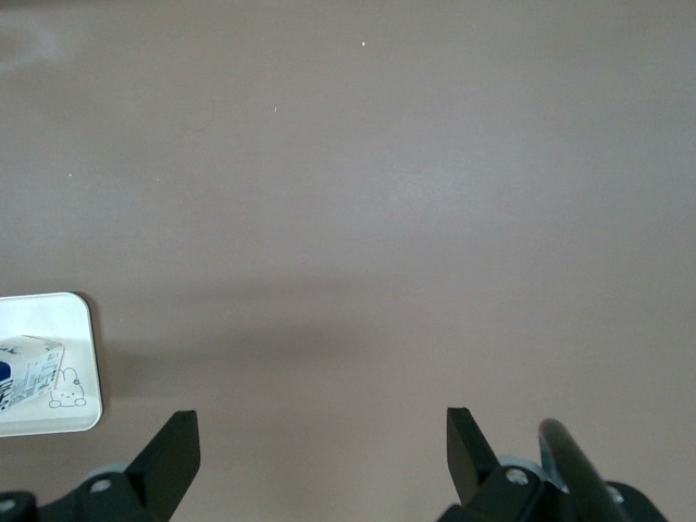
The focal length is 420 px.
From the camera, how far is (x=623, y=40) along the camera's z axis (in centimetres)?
58.5

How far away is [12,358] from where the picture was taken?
549mm

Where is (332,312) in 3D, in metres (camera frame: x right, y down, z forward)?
(-0.028, 0.075, 0.632)

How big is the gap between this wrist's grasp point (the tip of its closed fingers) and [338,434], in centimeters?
52.6

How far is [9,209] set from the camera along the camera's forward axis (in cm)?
63.3

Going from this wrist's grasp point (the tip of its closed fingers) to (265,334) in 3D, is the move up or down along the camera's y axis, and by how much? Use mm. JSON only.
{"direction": "down", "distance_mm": 49}

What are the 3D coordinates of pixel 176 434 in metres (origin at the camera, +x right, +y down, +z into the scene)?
(-0.054, 0.054, 0.131)

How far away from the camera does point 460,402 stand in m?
0.638

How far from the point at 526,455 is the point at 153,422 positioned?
1.908ft

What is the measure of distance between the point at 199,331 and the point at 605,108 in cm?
67.7

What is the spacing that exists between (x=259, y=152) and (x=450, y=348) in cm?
40.5

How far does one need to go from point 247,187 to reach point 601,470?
689mm

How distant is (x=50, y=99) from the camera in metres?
0.618

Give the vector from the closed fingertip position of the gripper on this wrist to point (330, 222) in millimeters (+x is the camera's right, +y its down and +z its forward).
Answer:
(-20, -119, 457)

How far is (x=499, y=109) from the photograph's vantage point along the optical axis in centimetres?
59.8

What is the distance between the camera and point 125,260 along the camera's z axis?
24.99 inches

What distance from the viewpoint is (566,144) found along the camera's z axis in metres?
0.600

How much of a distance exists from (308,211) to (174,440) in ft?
1.668

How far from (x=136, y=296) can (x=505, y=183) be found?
22.67 inches

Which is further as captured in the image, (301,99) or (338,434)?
(338,434)

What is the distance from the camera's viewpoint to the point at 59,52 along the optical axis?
24.08 inches

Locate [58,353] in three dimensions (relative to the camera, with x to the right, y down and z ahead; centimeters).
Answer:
(-44.7, 13.9, 63.6)

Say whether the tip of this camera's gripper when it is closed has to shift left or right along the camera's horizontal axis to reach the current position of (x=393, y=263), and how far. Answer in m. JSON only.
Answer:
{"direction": "right", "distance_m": 0.073}

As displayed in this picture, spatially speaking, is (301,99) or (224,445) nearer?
(301,99)

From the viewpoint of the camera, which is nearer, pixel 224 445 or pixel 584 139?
pixel 584 139
